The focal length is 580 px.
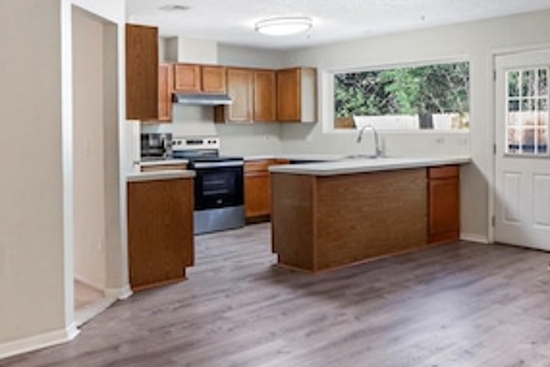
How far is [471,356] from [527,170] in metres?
3.26

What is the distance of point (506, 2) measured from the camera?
526 cm

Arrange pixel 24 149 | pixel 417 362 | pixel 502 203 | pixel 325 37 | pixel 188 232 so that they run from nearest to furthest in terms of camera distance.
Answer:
pixel 417 362
pixel 24 149
pixel 188 232
pixel 502 203
pixel 325 37

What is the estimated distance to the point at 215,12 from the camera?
605 cm

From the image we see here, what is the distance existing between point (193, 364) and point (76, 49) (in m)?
2.82

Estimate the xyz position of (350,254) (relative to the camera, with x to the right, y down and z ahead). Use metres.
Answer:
(0.72, 0.65, 5.44)

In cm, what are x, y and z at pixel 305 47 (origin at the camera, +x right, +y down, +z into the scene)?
(48, -199, 844)

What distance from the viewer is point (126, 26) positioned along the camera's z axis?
4971 mm

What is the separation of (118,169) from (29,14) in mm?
1347

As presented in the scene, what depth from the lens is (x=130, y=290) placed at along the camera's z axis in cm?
490

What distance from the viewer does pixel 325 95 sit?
326 inches

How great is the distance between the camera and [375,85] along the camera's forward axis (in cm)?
818

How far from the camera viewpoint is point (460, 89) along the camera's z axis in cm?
702

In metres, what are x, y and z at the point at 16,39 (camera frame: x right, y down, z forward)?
(-1.46, -0.85, 3.67)

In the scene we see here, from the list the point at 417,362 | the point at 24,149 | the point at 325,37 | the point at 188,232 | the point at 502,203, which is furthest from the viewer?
the point at 325,37

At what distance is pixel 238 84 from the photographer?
8258mm

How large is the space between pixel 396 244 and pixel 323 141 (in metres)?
2.86

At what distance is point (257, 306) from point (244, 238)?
9.07 feet

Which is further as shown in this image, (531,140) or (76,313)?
(531,140)

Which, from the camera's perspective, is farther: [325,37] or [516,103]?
[325,37]

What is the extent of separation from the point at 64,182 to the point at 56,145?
23cm

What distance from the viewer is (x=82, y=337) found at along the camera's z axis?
3975 mm

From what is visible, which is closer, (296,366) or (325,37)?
(296,366)
